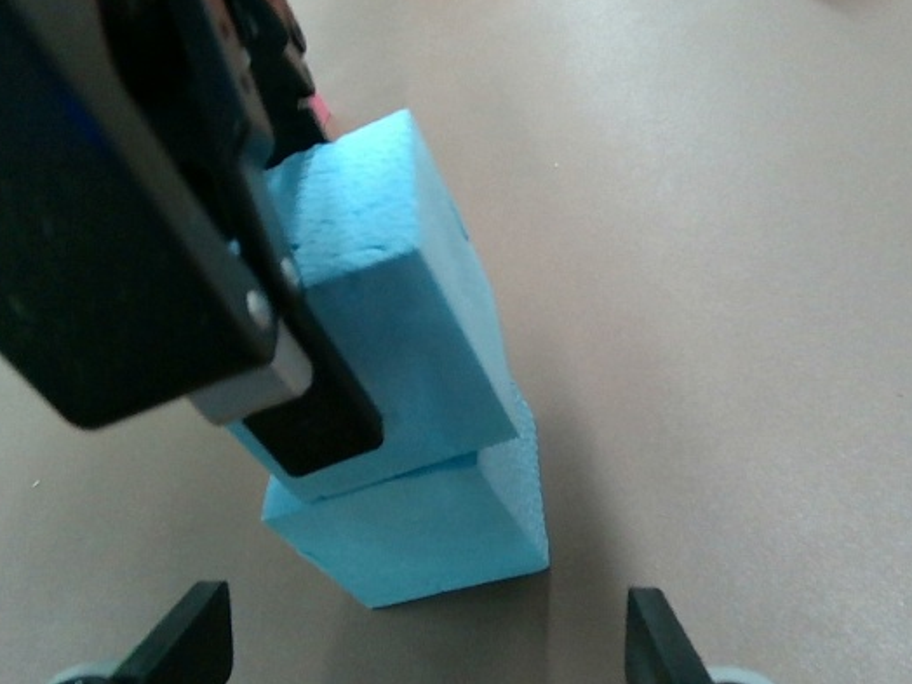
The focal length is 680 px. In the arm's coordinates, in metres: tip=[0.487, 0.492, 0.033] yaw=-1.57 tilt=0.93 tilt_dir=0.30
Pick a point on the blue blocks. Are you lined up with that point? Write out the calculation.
Blue blocks: pixel (397, 406)
Where the gripper would land if it went straight down: (435, 601)
Error right in the picture ≈ 0.010 m (measured in the arm's xy plane; from this camera angle, the point appears left of the landing spot)
Error up in the picture ≈ 0.025 m
Picture right, in the arm's axes = (cos(yaw), sin(yaw)) = (cos(-1.57), sin(-1.57)) = (0.001, -1.000)
Picture up, in the arm's axes = (-sin(yaw), cos(yaw)) = (1.000, 0.001)
Move = error right × picture right + error up × picture up = 0.010 × (0.001, -1.000) + 0.025 × (1.000, 0.001) = (0.025, -0.010) m
Goal = tip + move = (0.487, 0.492) + (0.025, -0.010) = (0.512, 0.482) m
Distance to move = √(0.025² + (-0.010)²) = 0.027 m
Lined up (within 0.02 m)? 0.027 ≥ 0.02, so no
